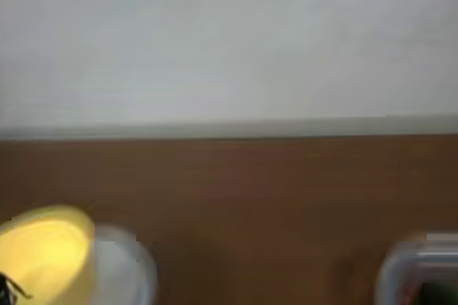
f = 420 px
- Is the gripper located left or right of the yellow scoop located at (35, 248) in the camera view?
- Right
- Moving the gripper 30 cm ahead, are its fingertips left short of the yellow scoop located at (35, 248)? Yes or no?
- No
